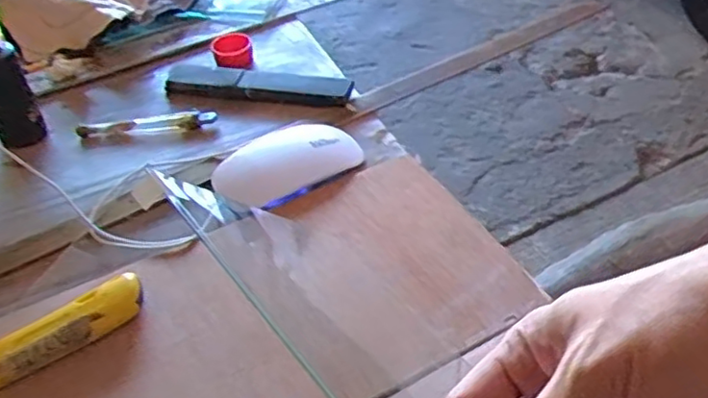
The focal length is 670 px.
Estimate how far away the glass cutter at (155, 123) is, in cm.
60.8
